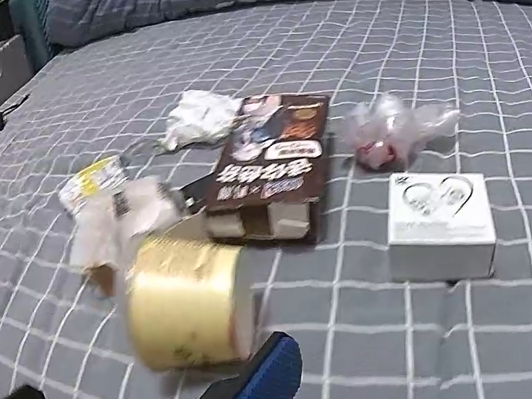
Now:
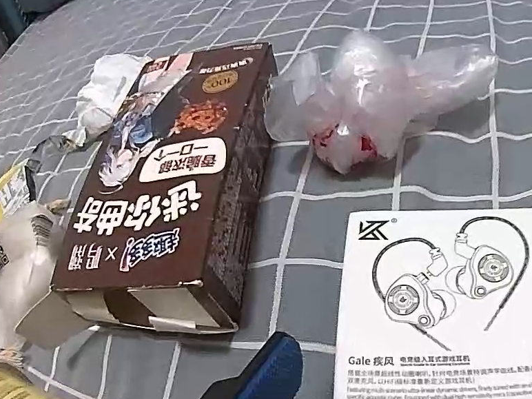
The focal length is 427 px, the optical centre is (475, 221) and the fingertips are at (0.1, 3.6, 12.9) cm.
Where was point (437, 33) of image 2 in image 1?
[422, 97]
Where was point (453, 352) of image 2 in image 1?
[440, 221]
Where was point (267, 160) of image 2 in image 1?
[328, 163]
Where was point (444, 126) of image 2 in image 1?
[430, 148]
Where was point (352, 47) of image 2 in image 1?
[384, 100]
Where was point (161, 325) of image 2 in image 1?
[283, 228]
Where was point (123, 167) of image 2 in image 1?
[251, 151]
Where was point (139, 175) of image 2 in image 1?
[265, 155]
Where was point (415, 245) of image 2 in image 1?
[422, 186]
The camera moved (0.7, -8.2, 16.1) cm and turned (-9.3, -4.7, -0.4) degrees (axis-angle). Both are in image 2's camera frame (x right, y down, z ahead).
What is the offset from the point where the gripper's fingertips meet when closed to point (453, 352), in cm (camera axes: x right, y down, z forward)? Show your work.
Same point in image 1: (440, 221)
Lens distortion: small
With the camera's turn undone = (440, 221) rotated by (9.3, 4.7, 0.4) degrees = (475, 151)
Disparity in y = 151 - 352 = -201 px
Pixels from centre = 151 - 221 = -70 px
Depth = (focal length · move down - pixels from centre · move ahead) / disparity = (427 · (-8.2) - (-70) · 16.1) / (-201) = (-3501.4 - (-1127)) / (-201) = -2374.4 / (-201) = 11.8 cm
Right of the camera ≈ -0.6 cm
Down from the camera ≈ 3.8 cm
From the fingertips = (right, down, depth) - fingertips = (-0.6, 3.8, 11.8) - (0.1, 3.6, 12.9) = (-0.7, 0.2, -1.1) cm
Between the fingers? yes
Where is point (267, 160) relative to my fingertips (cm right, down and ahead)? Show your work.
Same point in image 1: (328, 163)
Lens distortion: too large to triangulate
Estimated depth ≈ 20.3 cm
Right of the camera ≈ -10.9 cm
Down from the camera ≈ -3.2 cm
From the fingertips = (right, down, depth) - fingertips = (-10.9, -3.2, 20.3) - (0.1, 3.6, 12.9) = (-11.0, -6.8, 7.4) cm
Between the fingers? no
